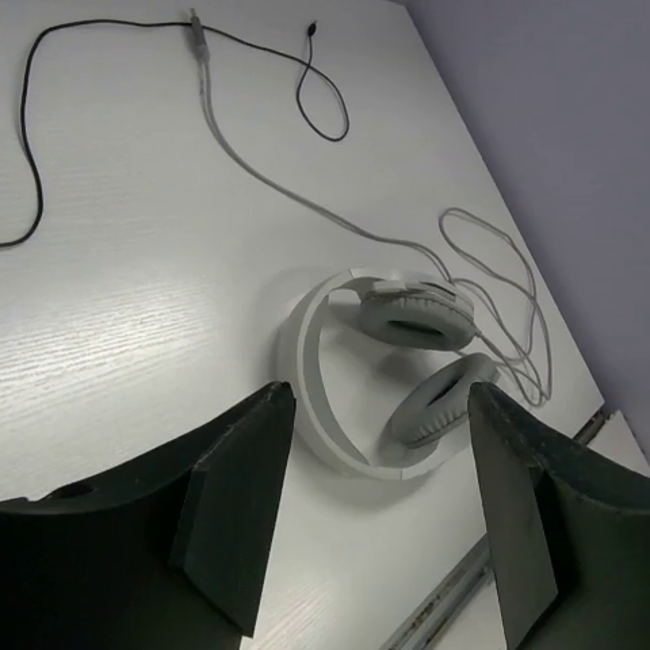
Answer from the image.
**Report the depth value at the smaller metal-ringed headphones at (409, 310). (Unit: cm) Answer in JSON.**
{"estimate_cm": 46.4}

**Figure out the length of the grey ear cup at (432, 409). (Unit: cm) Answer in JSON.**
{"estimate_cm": 10.9}

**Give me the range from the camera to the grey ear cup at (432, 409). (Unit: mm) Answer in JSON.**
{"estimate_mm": 451}

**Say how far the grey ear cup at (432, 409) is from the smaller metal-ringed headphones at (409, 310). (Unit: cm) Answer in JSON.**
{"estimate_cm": 8.7}

